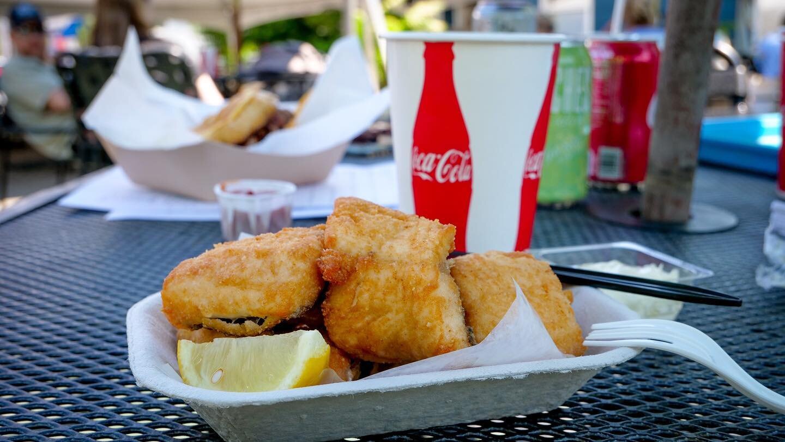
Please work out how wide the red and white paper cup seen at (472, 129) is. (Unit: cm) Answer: 8 cm
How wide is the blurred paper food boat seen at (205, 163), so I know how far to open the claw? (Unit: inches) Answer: Looks like 6 in.
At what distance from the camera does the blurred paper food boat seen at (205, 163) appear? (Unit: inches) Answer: About 29 in.
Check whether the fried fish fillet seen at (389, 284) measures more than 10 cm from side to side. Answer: no
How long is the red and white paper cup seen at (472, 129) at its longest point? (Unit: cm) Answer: Somewhere around 12 cm.
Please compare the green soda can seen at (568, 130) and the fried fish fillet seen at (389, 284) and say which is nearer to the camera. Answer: Looks like the fried fish fillet.
